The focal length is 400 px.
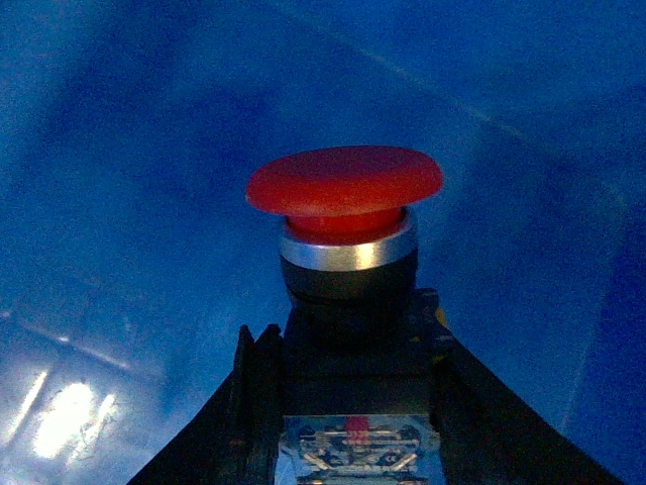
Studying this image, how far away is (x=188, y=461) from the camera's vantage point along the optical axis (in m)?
0.061

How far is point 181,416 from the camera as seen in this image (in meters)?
0.159

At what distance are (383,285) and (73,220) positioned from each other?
0.465 feet

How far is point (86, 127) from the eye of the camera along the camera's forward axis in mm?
164

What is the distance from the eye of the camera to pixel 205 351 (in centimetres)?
16.5

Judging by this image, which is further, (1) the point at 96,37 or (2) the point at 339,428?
(1) the point at 96,37

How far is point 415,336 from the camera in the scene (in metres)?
0.086

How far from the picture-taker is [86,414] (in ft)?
0.502

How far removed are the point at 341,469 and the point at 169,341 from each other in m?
0.100

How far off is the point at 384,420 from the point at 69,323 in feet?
0.442

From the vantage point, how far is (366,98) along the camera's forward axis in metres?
0.187

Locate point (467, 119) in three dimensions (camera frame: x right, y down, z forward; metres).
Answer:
(0.071, -0.063, 0.197)

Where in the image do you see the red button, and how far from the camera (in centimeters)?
[343,181], 7.1 centimeters

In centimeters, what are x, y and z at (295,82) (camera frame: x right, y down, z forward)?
(-1.3, -7.5, 18.2)

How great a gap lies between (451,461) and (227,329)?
108mm

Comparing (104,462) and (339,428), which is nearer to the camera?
(339,428)

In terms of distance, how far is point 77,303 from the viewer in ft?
0.520
